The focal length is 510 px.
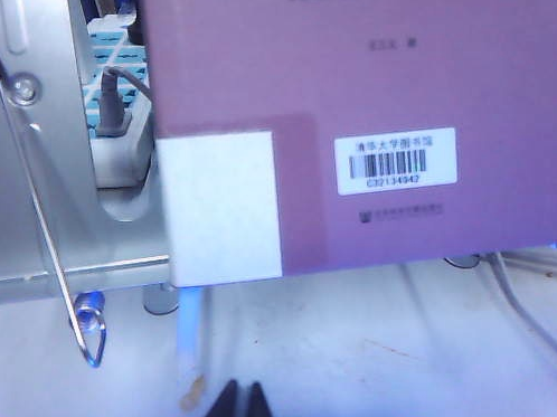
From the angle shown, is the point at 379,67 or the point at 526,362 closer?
the point at 379,67

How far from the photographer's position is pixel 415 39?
146 mm

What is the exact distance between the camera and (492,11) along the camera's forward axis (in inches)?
5.83

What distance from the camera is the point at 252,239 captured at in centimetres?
15.3

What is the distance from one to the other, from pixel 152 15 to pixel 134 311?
7.49 inches

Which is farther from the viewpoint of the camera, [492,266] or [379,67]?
[492,266]

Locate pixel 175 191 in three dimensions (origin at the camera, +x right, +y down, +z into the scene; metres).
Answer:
(-0.030, -0.005, 0.146)

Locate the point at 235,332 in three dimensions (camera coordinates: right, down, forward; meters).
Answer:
(-0.022, 0.065, 0.270)

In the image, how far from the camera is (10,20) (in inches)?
6.50

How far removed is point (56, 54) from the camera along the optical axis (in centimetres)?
17.0

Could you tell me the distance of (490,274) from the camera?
29.7 centimetres

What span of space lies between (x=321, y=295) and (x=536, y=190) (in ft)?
0.495

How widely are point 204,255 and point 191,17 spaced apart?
0.068 meters

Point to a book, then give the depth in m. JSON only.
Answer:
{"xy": [374, 85], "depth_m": 0.147}

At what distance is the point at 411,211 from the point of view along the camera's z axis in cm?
15.9

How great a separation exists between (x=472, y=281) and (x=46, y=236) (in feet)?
0.741

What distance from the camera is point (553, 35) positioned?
5.99 inches
